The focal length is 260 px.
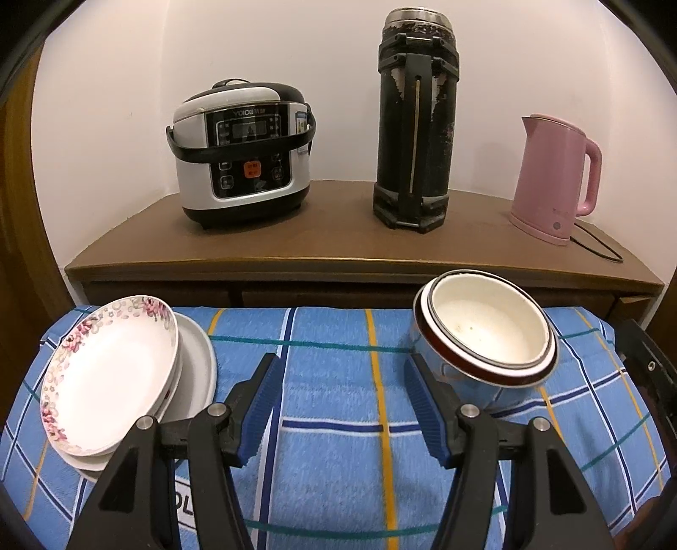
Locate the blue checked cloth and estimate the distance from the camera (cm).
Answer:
(330,381), 19.7 cm

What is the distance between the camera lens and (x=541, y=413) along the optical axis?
0.156 metres

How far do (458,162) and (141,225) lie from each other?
73.6 centimetres

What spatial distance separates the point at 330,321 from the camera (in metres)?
0.254

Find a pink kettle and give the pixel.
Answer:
(554, 178)

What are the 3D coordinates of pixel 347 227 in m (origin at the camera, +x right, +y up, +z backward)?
(0.008, 0.084, -0.338)

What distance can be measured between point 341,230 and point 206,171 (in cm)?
19.2

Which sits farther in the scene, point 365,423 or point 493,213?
point 493,213

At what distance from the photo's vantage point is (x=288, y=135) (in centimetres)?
28.7

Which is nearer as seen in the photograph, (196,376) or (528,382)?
(528,382)

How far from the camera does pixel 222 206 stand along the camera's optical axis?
0.967 feet

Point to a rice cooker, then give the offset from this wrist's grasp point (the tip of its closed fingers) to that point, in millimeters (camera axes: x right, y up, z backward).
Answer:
(241, 157), offset (-121, 198, -139)

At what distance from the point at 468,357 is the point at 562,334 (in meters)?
0.221

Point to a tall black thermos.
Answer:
(415, 119)

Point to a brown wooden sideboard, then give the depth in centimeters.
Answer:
(339, 250), 28.3 centimeters

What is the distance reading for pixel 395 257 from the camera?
0.270m

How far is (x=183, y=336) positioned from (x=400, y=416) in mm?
212

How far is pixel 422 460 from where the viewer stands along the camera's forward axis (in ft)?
0.470

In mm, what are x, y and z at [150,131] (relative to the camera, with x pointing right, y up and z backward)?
(-490, 409, -436)

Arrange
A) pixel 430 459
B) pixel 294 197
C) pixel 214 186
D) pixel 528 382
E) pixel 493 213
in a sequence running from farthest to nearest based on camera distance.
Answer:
pixel 493 213
pixel 294 197
pixel 214 186
pixel 430 459
pixel 528 382

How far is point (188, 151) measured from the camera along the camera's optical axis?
248 millimetres

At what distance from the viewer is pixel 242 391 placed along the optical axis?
0.284 ft
